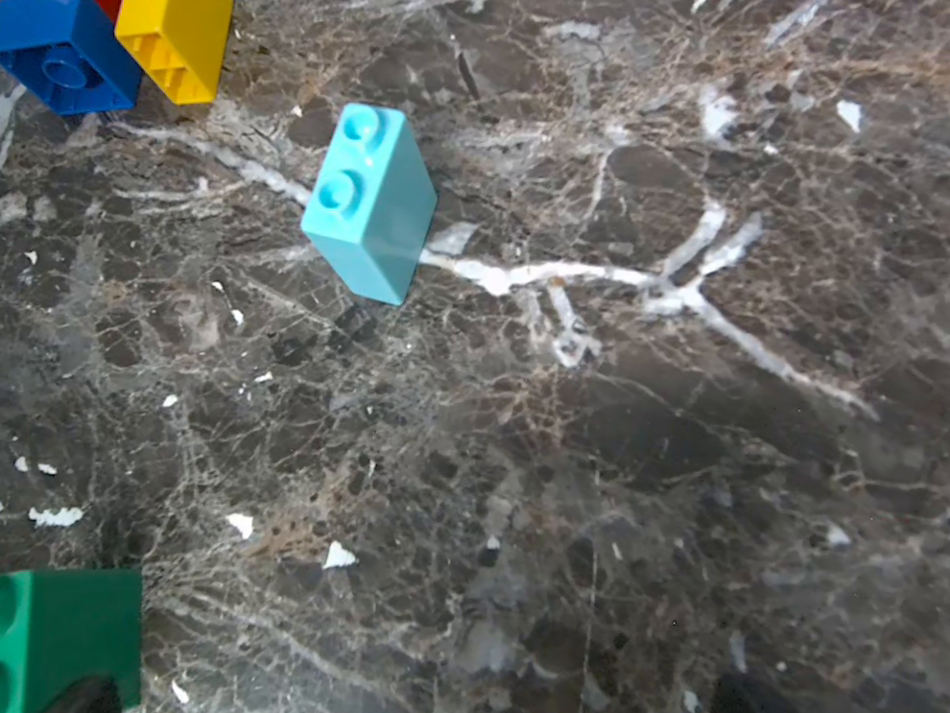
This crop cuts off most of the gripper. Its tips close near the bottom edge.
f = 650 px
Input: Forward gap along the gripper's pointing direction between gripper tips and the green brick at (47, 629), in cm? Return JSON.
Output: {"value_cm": 3.5}
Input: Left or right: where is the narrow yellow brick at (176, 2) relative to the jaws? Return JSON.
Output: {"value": "left"}
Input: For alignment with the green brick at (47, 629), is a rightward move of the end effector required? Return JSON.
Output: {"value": false}
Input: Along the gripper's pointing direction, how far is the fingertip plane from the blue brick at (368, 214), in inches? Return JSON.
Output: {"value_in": 3.0}
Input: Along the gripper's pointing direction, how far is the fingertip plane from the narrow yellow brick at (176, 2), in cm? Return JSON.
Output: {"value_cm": 15.0}
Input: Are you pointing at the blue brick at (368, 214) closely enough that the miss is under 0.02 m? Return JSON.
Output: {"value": false}
